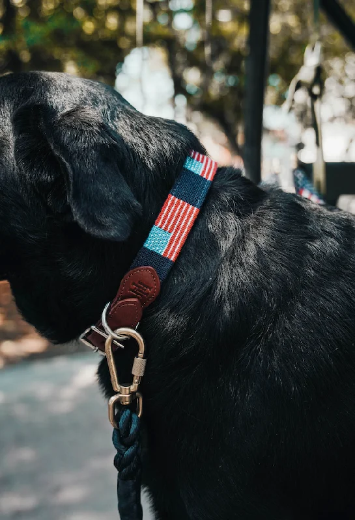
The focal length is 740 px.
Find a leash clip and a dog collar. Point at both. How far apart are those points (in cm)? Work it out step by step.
Leash clip: at (136, 371), depth ≈ 59.4 cm
Dog collar: at (156, 253), depth ≈ 59.4 cm
Difference in the image plane ≈ 9.6 cm
Depth difference = 59.4 - 59.4 = 0.0 cm
Total distance = √(difference in the image plane² + depth difference²) = √(9.6² + 0.0²) = 9.6 cm
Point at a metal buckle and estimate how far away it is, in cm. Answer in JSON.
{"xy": [101, 334], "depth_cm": 60.6}
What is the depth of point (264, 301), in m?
0.60
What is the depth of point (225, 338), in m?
0.60
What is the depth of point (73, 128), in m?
0.59
